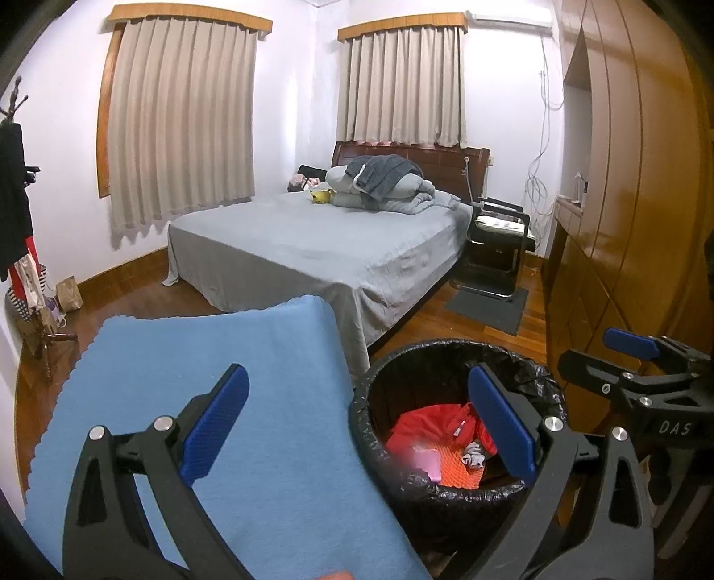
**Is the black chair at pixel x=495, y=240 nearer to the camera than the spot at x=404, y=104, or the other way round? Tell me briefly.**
The black chair at pixel x=495, y=240 sits closer.

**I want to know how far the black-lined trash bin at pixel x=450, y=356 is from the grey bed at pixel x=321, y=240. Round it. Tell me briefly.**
Around 0.9 metres.

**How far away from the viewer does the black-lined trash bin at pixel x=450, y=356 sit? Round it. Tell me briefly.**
Roughly 0.5 metres from the viewpoint.

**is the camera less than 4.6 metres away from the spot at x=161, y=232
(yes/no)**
Yes

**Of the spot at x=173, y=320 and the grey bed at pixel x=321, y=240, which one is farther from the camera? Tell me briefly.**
My answer is the grey bed at pixel x=321, y=240.

